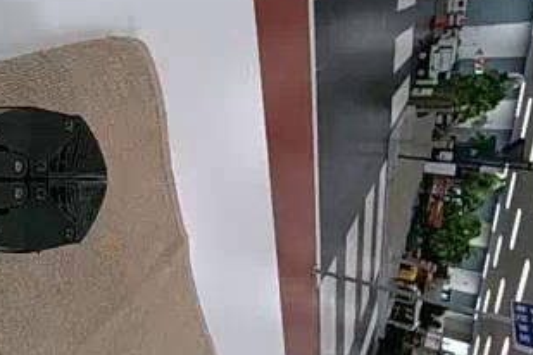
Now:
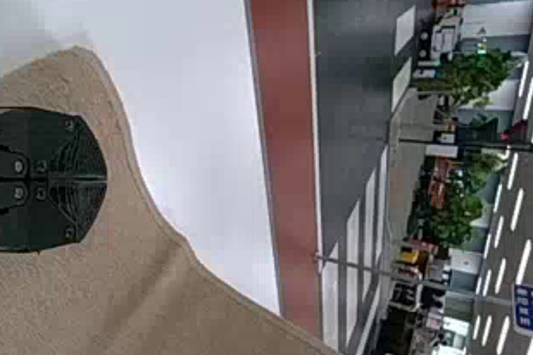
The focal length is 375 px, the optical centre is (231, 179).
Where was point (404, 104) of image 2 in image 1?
[403, 121]
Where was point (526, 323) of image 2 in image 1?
[526, 340]
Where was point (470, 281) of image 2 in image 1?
[469, 302]
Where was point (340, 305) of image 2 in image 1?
[338, 321]
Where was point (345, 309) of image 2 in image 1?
[343, 325]
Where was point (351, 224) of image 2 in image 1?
[349, 238]
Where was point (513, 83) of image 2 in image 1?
[510, 103]
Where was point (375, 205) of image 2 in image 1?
[374, 221]
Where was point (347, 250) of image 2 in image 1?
[346, 264]
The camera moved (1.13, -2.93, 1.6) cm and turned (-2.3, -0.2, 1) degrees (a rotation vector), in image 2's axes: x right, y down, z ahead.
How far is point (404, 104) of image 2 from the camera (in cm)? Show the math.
Match in image 1: (403, 121)
Lens distortion: small
With the camera's turn undone = (403, 121) rotated by (2.3, 0.2, -1) degrees = (405, 102)
Shift in y = 102 - 104 = -2 px, too small to triangulate
Estimated depth: about 697.3 cm
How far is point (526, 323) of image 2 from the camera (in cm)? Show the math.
Match in image 1: (526, 340)
Lens distortion: small
With the camera's turn undone = (526, 340) rotated by (2.3, 0.2, -1) degrees = (526, 318)
Shift in y = 318 - 323 = -5 px, too small to triangulate
Estimated depth: about 256.0 cm
